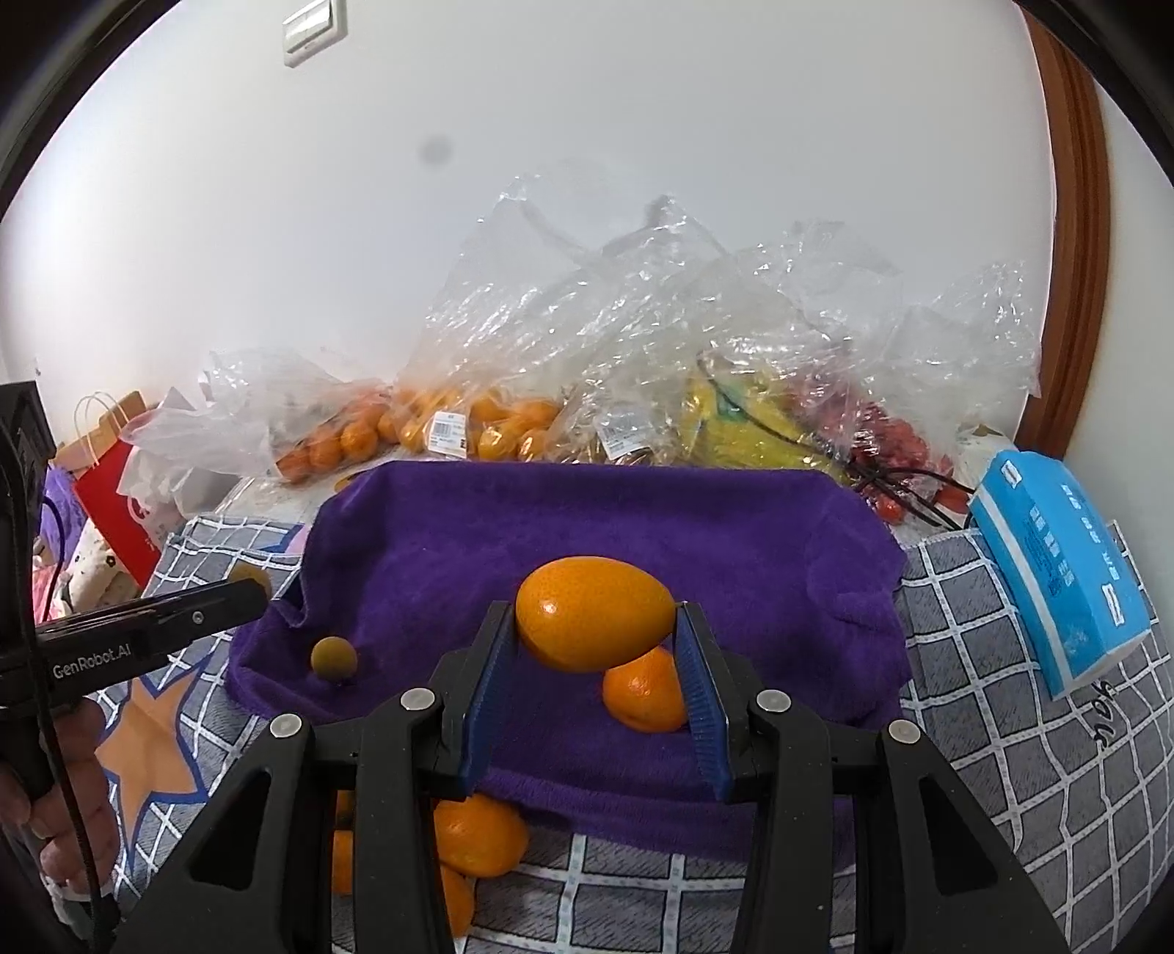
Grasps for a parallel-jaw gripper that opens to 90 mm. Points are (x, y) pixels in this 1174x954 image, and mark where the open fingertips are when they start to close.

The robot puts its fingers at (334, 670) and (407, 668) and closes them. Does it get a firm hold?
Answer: No

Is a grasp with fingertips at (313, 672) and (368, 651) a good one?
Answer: Yes

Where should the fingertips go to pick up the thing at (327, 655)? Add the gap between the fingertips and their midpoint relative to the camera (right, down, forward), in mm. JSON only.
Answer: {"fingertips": [[312, 672], [370, 670]], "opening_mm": 43, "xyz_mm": [-147, 99, 217]}

